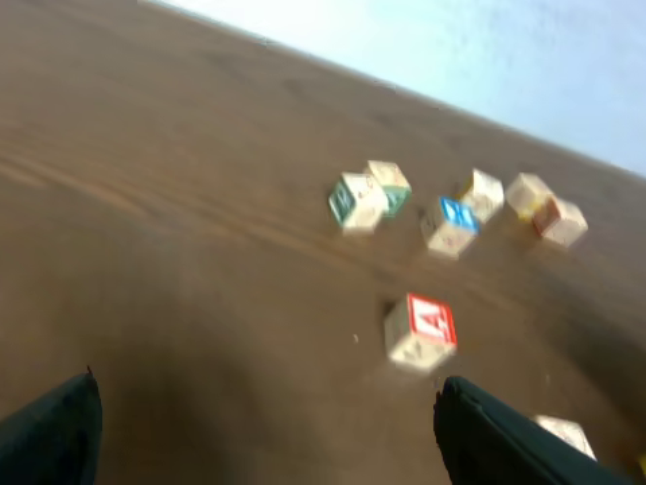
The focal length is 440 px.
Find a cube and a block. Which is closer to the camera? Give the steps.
Cube: pixel (420, 325), depth ≈ 25.1 cm
Block: pixel (384, 170), depth ≈ 35.2 cm
Depths: 25.1 < 35.2
Answer: cube
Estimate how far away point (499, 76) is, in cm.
55.0
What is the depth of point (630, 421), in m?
0.296
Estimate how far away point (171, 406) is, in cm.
20.5
